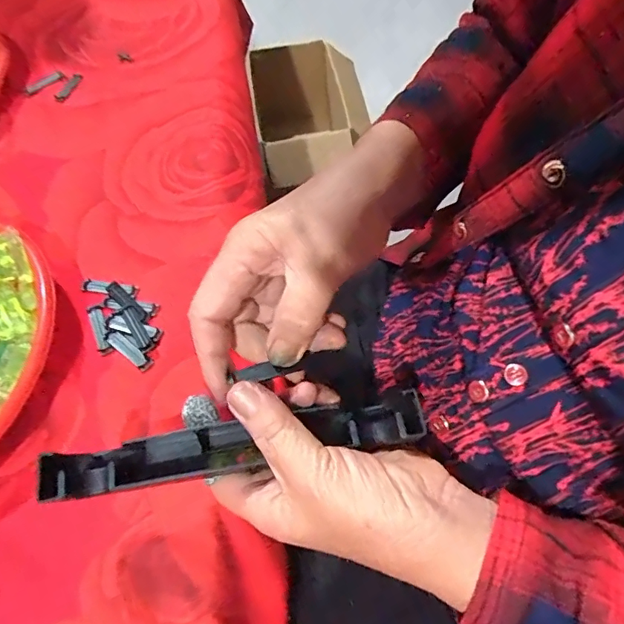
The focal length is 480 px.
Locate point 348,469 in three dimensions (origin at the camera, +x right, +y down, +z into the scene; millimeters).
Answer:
(17, 72, 221)

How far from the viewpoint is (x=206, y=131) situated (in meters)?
0.46

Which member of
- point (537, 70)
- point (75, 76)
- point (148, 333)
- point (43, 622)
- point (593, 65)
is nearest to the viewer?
point (593, 65)

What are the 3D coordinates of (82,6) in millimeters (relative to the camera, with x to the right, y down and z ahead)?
(-270, -359, 564)

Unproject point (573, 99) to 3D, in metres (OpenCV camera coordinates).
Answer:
(0.113, -0.091, 0.206)

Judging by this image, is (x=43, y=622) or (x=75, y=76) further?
(x=75, y=76)

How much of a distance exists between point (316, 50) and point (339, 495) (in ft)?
3.90

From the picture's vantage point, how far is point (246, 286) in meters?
0.24

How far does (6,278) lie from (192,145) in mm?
198

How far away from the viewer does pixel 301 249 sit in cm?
23.0

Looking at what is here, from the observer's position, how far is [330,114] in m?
1.26

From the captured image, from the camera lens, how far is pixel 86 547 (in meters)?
0.29

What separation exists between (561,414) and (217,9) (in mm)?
579

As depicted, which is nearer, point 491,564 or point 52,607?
point 491,564

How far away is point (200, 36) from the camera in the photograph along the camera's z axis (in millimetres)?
540

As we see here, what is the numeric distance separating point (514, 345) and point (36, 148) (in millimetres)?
449

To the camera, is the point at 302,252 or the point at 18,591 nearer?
the point at 302,252

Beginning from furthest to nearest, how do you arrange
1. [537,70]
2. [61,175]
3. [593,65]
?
1. [61,175]
2. [537,70]
3. [593,65]

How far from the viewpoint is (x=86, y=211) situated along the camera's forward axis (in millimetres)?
420

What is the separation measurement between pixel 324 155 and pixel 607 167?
794 mm

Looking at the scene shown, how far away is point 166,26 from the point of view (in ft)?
1.78

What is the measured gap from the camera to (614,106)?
193 mm
